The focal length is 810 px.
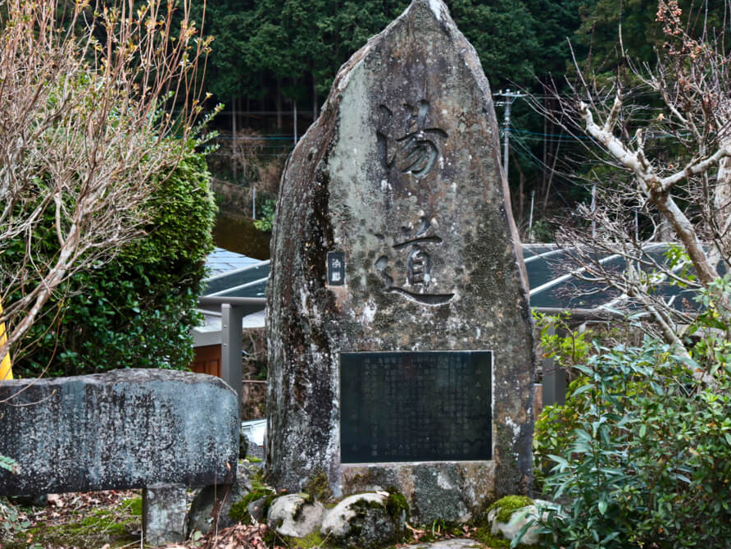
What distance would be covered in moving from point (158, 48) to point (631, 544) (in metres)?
4.22

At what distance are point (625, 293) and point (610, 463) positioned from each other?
2.71m

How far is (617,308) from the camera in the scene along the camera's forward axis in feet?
27.5

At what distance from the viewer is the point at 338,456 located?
544 centimetres

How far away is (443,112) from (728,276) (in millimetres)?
2267

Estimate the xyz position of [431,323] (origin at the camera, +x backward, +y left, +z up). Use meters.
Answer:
(-5.50, -0.45, -0.33)

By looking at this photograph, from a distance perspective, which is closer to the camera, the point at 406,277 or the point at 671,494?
the point at 671,494

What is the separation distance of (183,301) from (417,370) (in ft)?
10.7

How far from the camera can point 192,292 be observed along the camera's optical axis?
804cm

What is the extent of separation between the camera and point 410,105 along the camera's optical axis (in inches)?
218

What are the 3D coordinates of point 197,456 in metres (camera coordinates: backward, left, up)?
(-5.27, 1.08, -1.17)

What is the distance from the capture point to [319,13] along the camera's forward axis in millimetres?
26509

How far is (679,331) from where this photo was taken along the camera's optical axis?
6.92 metres

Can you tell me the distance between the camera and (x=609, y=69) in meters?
24.4

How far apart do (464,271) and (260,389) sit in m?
11.5

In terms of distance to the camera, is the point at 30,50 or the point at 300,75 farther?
the point at 300,75

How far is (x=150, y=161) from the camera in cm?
567

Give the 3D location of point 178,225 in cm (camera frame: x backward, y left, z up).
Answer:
(-745, 172, 45)

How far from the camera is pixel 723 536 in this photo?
4169 mm

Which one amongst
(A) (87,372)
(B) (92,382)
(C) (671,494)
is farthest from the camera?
(A) (87,372)

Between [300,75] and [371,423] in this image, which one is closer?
[371,423]

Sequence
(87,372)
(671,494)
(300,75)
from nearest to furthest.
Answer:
1. (671,494)
2. (87,372)
3. (300,75)

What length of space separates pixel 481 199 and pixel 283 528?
8.30ft
